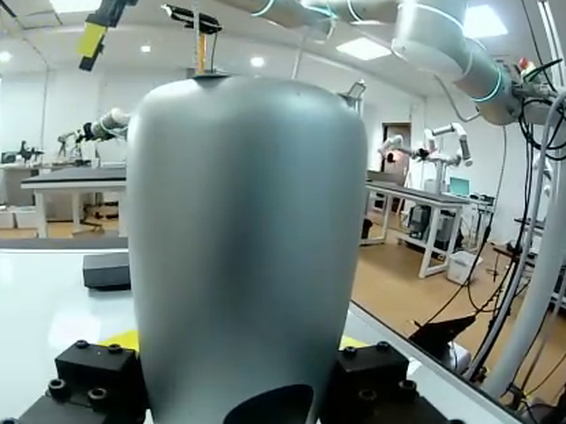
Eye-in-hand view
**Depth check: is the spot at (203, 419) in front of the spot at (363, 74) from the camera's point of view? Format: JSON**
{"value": true}

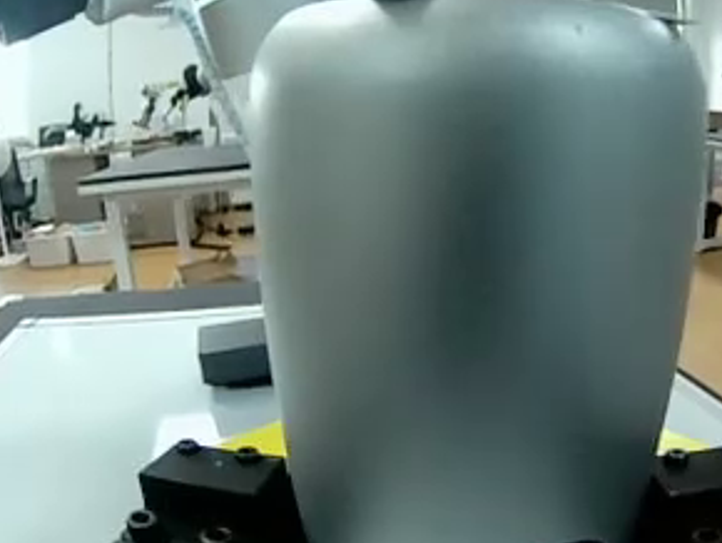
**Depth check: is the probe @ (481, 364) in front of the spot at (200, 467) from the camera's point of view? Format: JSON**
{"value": true}

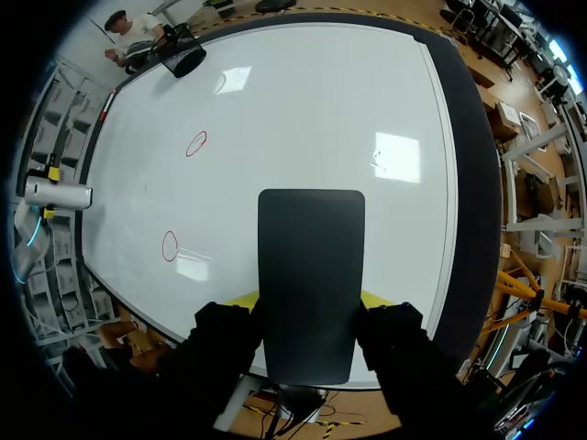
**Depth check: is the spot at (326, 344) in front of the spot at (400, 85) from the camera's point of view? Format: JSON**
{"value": true}

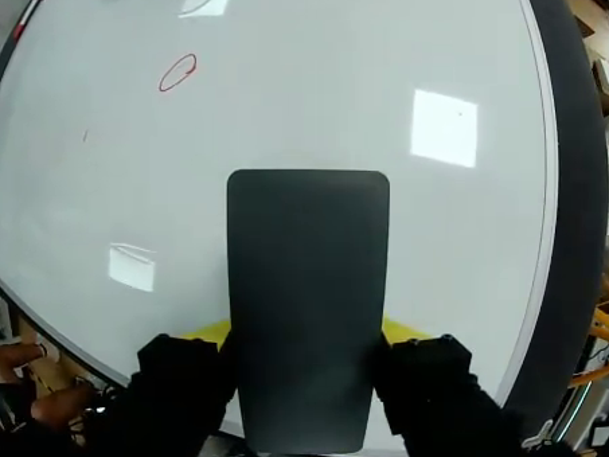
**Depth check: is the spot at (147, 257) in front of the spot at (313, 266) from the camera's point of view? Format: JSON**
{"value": false}

